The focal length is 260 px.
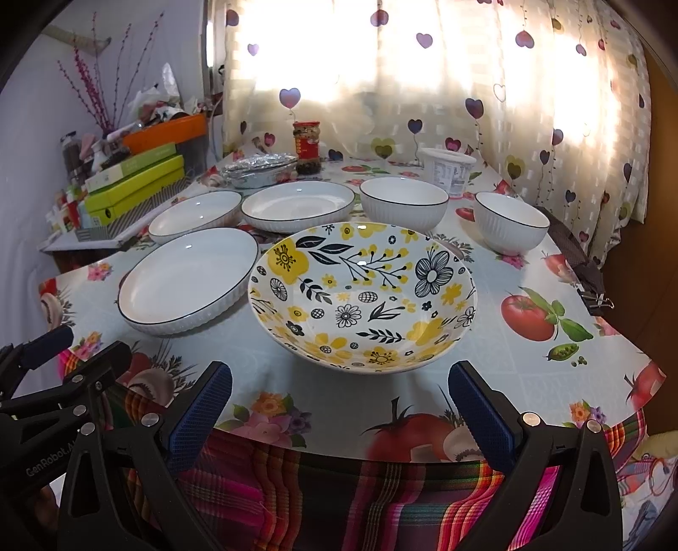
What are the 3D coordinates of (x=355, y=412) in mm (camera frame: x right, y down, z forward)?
(12, 83, 160)

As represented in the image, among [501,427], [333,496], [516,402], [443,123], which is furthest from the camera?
[443,123]

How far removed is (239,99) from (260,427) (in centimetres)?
79.5

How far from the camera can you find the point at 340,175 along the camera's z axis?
58.7 centimetres

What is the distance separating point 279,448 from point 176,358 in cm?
12.6

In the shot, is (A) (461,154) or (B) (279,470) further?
(A) (461,154)

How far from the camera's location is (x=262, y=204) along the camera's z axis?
1.335 ft

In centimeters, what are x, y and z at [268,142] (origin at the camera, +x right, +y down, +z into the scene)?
(-21.7, -45.5, 70.6)

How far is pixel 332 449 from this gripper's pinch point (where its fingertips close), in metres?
0.064

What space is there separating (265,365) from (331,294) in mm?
90

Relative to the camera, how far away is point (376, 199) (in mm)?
287

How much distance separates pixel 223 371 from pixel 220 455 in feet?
0.294

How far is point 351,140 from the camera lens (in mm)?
677

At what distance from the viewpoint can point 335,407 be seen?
0.163 m

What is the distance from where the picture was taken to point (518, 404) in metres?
0.149

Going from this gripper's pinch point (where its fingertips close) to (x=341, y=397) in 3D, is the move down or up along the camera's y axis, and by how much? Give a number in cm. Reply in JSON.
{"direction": "down", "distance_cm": 3.9}

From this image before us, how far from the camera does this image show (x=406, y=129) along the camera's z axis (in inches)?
24.60

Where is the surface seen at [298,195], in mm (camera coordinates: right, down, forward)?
(-70, -164, 437)

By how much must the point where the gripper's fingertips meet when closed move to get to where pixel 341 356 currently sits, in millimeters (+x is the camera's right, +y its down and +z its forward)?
(1, 14, 58)

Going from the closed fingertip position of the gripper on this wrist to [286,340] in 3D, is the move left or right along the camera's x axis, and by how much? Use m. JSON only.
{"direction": "left", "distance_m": 0.033}

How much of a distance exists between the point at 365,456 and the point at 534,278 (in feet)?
0.973

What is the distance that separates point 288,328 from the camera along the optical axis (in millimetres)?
191

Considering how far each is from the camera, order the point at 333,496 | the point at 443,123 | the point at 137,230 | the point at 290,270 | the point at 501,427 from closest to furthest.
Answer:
the point at 501,427
the point at 333,496
the point at 290,270
the point at 137,230
the point at 443,123

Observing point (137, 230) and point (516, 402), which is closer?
point (516, 402)

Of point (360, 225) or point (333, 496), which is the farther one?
point (360, 225)

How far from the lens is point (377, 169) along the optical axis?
0.639 metres

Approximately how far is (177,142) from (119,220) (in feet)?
1.064
